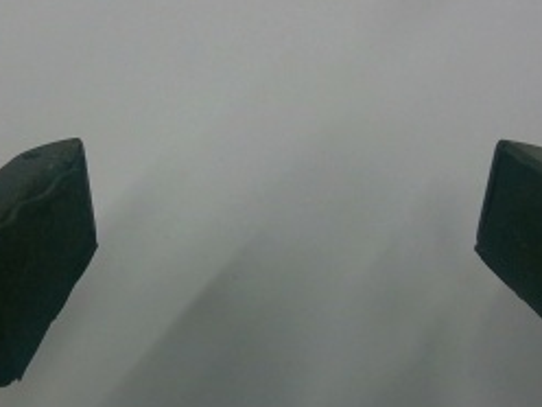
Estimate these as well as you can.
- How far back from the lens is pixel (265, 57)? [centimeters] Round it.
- Around 16 cm.
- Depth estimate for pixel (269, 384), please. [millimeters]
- The camera is 108 mm from pixel (269, 384).
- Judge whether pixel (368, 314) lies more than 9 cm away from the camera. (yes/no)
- yes
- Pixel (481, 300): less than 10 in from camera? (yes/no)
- yes
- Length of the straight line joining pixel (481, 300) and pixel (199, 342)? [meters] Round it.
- That's roughly 0.07 m.
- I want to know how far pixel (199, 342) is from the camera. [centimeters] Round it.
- Depth: 11 cm.
